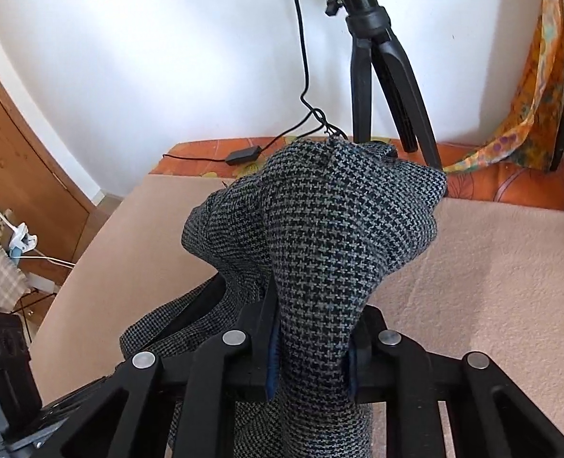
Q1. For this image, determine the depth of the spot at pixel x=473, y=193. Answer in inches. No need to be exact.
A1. 9

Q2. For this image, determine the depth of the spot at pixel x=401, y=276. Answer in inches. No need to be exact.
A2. 9

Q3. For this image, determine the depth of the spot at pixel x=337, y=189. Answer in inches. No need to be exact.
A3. 4

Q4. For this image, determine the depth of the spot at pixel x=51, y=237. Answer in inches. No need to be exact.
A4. 50

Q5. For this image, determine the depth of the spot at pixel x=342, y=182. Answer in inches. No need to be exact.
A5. 4

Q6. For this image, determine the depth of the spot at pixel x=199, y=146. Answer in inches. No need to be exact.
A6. 21

